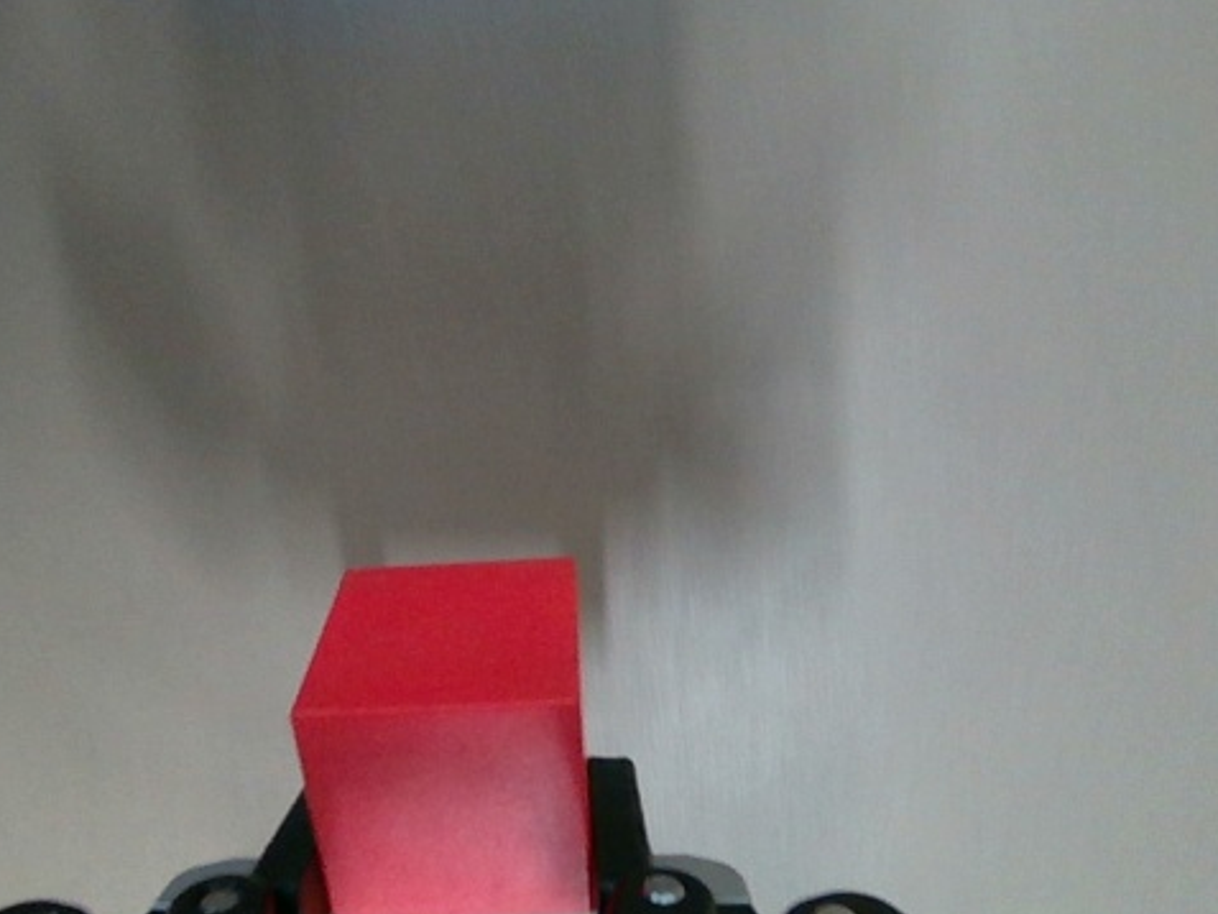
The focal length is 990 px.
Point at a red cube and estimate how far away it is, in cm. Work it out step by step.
Pixel: (437, 713)
Edge pixels: (299, 750), (579, 735)
Size in pixels = √((579 - 299)² + (750 - 735)²) = 280 px
True size ≈ 3.5 cm
Distance from the camera = focal length × true size / size in pixels = 990 × 3.5 / 280 = 12.4 cm
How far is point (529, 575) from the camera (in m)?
0.15
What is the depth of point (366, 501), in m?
0.19
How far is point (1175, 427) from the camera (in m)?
0.17
